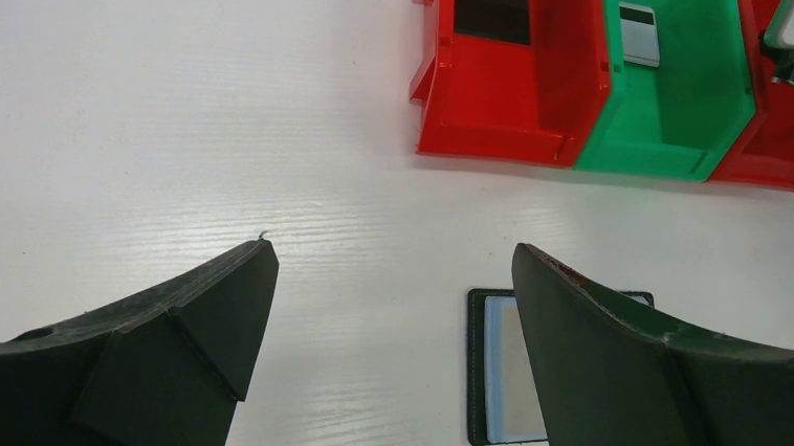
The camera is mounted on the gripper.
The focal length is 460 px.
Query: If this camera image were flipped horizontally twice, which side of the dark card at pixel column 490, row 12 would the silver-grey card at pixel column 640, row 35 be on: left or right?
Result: Right.
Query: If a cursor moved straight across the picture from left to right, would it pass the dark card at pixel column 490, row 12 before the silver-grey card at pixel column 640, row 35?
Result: Yes.
